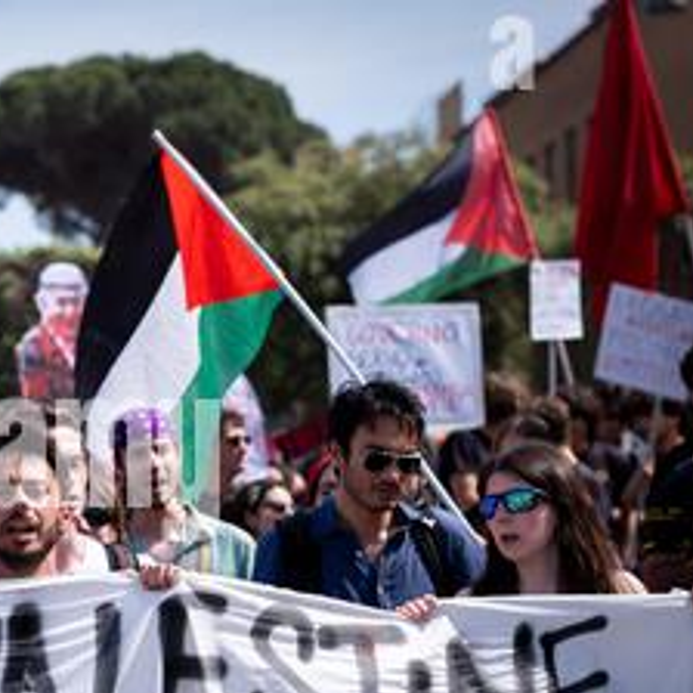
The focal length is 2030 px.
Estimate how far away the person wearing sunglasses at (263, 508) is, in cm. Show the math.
Endpoints: (228, 521), (284, 479)
Physical size ≈ 27.5 cm
Size in the image = √((284 − 228)² + (521 − 479)²) = 70 px
Distance = focal length × physical size ÷ size in the image = 2030 × 27.5 ÷ 70 = 797.5 cm
